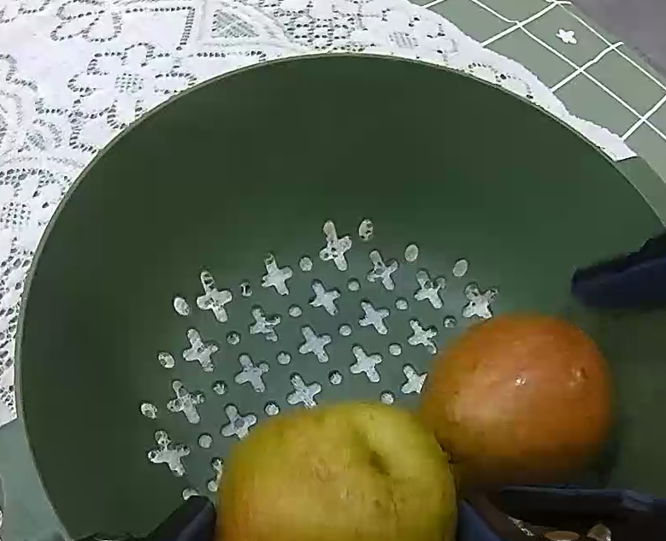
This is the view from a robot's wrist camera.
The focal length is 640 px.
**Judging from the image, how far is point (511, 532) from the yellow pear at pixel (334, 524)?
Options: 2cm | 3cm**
3cm

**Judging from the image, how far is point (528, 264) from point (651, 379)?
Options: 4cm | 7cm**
7cm

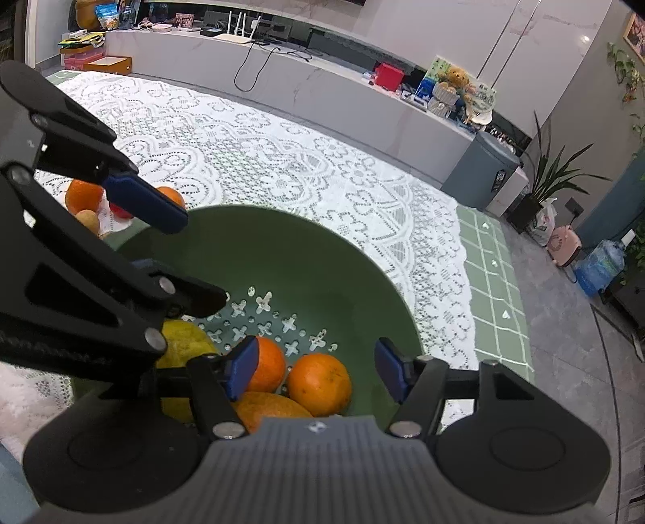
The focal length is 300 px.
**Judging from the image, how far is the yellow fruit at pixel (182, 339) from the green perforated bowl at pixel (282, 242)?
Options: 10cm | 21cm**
10cm

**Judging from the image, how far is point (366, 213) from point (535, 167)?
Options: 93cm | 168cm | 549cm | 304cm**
168cm

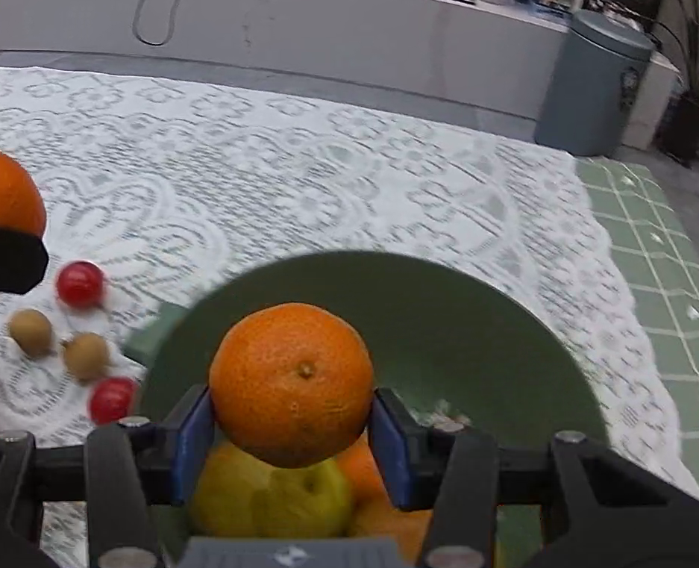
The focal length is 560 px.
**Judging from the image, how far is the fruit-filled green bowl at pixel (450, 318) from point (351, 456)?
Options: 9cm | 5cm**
9cm

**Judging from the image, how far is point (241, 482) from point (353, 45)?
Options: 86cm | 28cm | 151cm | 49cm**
151cm

